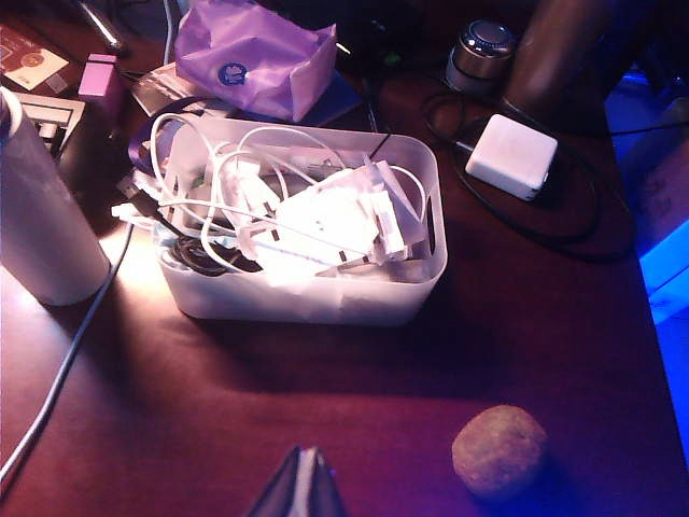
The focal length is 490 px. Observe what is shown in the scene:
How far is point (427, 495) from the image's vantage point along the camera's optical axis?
0.37 metres

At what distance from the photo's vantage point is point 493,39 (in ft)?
1.81

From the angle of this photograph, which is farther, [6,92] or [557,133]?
[557,133]

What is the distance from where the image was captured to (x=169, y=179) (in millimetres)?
395

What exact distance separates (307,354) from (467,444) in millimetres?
146

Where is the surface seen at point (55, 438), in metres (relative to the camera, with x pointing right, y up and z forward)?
(-0.218, -0.131, 0.358)

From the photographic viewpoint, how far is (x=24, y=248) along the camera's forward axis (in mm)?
334

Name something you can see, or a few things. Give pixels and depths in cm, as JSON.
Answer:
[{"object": "purple bag", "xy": [253, 54], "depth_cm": 46.9}, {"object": "kiwi", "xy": [497, 450], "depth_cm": 34.0}, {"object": "box", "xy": [313, 304], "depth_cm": 39.6}]

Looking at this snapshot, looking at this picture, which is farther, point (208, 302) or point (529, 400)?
point (529, 400)

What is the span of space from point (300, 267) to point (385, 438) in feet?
0.50

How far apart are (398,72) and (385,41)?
0.04m

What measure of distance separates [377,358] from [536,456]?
143 millimetres

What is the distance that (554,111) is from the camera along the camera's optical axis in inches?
22.97

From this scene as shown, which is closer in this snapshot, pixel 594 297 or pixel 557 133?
pixel 594 297

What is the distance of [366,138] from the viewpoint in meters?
0.44

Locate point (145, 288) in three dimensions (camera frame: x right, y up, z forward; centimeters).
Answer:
(-18.0, -2.5, 42.5)

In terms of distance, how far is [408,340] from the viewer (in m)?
0.43

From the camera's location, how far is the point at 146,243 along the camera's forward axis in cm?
44.7
